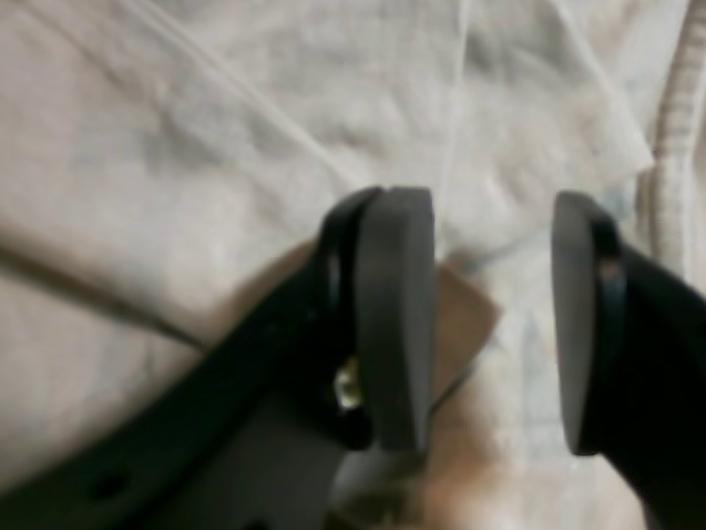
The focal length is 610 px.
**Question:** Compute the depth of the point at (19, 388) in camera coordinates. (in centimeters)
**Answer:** ~14.2 centimeters

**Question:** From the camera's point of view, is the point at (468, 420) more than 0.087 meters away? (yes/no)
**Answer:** yes

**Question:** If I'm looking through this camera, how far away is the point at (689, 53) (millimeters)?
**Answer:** ~108 millimeters

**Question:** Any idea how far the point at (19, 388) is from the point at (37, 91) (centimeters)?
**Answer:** ~6.0 centimeters

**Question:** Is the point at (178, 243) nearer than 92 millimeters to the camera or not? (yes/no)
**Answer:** no

